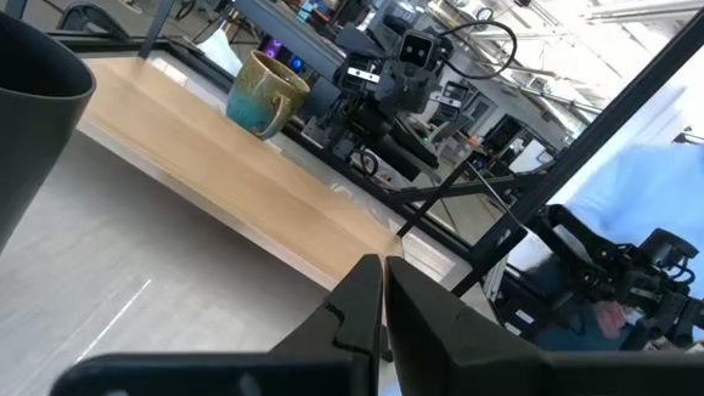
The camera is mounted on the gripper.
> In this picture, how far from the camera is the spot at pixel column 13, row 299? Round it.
roughly 0.21 metres
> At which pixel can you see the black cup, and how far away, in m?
column 4, row 151, 0.16 metres
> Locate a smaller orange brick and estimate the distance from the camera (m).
no smaller orange brick in this image
